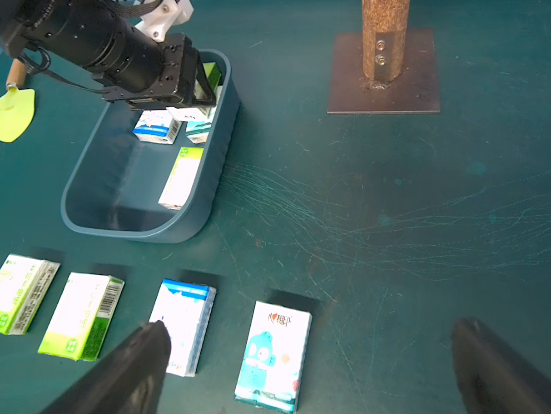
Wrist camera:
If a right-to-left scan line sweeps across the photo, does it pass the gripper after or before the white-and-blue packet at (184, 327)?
before
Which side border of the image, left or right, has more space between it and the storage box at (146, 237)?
right
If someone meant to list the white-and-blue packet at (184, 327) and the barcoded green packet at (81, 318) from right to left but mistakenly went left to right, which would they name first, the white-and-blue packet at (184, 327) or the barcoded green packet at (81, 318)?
the barcoded green packet
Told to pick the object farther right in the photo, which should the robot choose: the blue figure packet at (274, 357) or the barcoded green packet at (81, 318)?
the blue figure packet
